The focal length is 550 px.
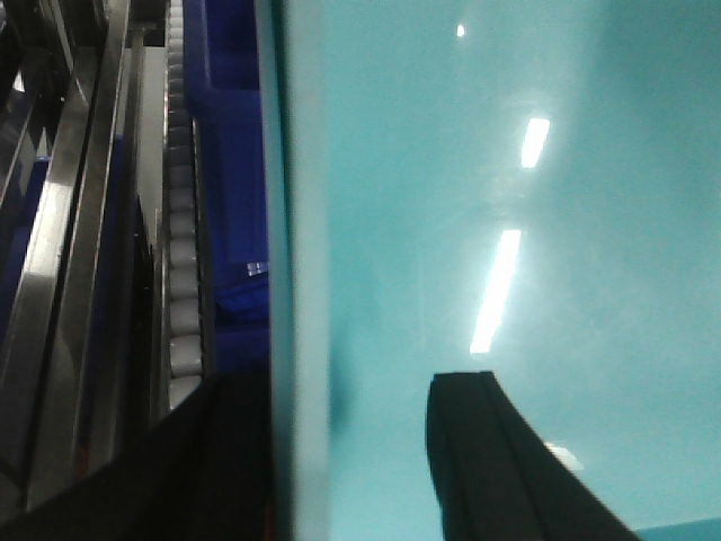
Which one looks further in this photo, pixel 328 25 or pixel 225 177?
pixel 225 177

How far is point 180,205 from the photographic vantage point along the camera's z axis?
532 mm

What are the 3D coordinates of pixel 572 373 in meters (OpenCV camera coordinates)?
(0.077, 0.044, 0.191)

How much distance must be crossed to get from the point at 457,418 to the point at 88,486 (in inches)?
2.13

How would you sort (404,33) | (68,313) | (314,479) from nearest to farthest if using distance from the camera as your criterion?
1. (314,479)
2. (404,33)
3. (68,313)

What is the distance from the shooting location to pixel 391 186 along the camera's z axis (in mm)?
180

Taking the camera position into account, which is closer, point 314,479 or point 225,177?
point 314,479

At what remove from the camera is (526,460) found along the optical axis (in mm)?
80

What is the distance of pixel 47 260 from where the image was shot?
424 mm

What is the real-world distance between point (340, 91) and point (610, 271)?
110 millimetres

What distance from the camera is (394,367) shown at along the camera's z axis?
0.182 metres

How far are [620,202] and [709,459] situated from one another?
0.099 meters

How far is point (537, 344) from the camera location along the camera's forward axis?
18.9cm

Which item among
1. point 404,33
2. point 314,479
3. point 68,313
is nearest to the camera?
point 314,479

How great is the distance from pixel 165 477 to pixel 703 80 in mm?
211

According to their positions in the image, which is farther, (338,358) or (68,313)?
(68,313)

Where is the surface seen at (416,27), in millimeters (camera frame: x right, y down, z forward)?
(21, -68, 174)

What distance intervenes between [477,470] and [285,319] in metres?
0.035

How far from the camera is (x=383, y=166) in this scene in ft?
0.589

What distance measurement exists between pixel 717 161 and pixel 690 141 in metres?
0.011

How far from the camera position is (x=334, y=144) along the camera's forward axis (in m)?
0.183

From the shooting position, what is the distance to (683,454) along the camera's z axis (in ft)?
0.655

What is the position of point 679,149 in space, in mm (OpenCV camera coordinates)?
(116, -34, 196)
